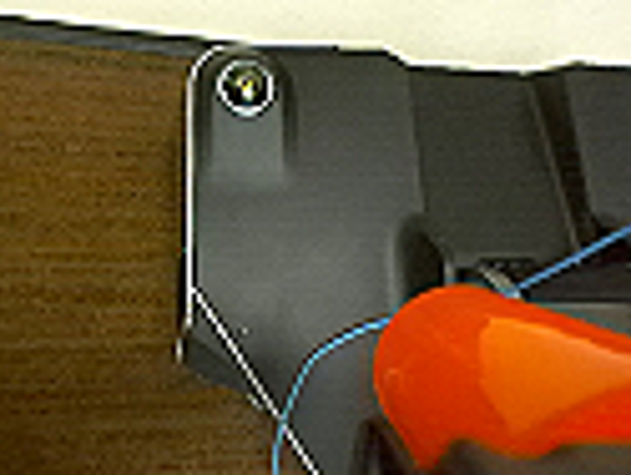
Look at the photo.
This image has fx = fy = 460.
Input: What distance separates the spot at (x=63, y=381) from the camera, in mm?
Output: about 620 millimeters
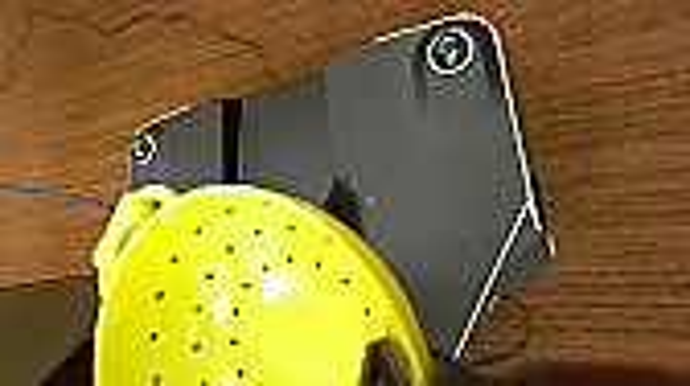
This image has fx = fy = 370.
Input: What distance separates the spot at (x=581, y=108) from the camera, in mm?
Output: about 503 millimeters
